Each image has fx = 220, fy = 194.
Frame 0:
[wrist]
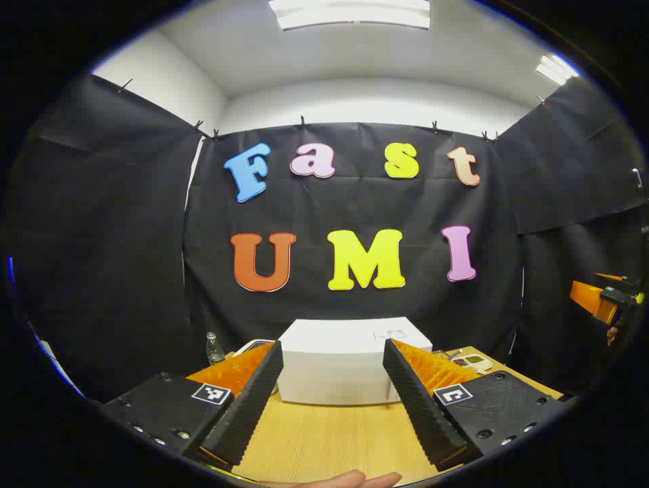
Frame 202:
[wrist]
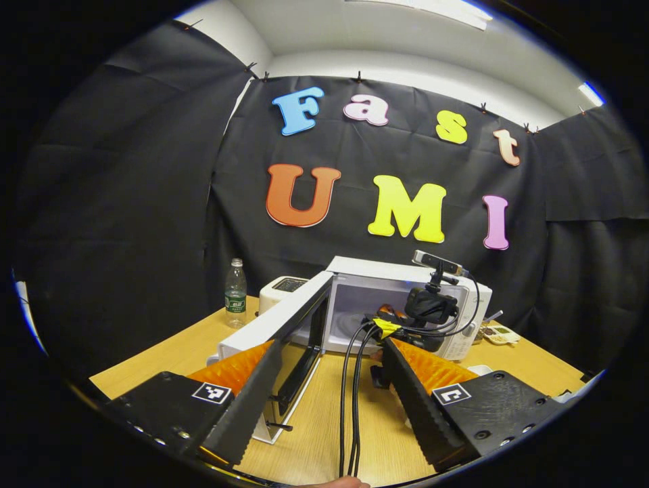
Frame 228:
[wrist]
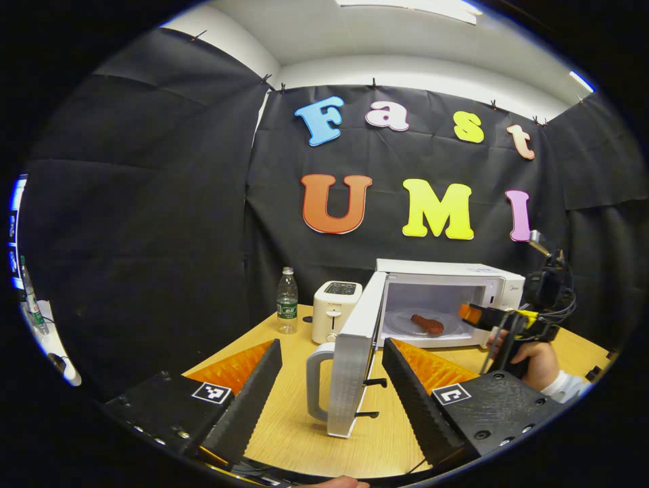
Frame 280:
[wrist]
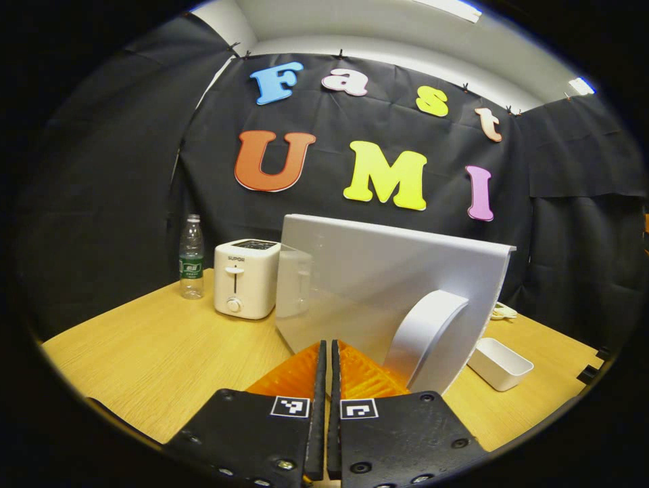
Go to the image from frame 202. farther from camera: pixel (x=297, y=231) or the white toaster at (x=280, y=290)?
pixel (x=297, y=231)
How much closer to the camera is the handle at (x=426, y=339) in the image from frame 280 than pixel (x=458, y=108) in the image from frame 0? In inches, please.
37.9 inches
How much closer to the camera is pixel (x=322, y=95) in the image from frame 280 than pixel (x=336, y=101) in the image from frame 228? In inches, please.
6.5 inches
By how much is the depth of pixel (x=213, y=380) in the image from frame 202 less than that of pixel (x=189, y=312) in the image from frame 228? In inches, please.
23.1 inches
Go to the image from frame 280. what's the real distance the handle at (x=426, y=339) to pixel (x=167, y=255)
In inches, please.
35.9 inches
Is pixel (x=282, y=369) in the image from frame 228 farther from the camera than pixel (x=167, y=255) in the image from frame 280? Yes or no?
no
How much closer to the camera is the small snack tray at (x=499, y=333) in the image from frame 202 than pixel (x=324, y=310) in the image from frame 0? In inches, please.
14.7 inches
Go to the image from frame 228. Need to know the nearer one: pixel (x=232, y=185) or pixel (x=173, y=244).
pixel (x=173, y=244)
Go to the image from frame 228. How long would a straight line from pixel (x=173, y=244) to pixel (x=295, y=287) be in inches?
18.2 inches
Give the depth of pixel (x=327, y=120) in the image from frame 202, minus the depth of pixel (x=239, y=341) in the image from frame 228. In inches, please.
15.6 inches
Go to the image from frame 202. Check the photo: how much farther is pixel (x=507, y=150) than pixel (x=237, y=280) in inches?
9.7 inches
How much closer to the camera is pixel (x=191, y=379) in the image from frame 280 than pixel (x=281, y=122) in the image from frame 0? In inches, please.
35.8 inches
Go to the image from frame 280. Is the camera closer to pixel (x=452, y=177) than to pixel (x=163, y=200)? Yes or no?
no
